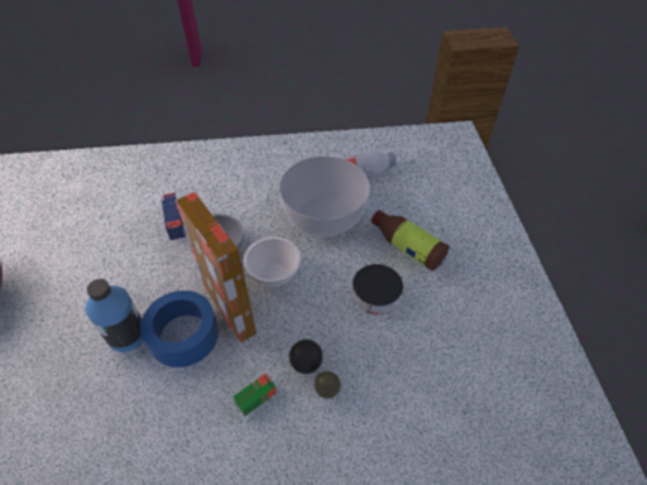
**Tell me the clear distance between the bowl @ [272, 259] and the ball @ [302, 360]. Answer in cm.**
approx. 10.7 cm

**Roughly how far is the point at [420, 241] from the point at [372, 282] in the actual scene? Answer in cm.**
approx. 11.5 cm

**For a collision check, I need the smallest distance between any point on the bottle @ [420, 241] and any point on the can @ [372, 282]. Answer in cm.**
approx. 5.0 cm

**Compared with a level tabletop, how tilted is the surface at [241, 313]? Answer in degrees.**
approx. 90 degrees

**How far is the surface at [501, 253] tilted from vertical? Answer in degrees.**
approx. 90 degrees

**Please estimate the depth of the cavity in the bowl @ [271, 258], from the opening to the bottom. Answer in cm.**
approx. 4.5 cm

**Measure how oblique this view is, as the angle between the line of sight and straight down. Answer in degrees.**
approx. 40 degrees

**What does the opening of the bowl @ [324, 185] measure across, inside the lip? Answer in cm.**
approx. 16.2 cm

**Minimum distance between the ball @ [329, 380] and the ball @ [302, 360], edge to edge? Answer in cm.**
approx. 0.8 cm

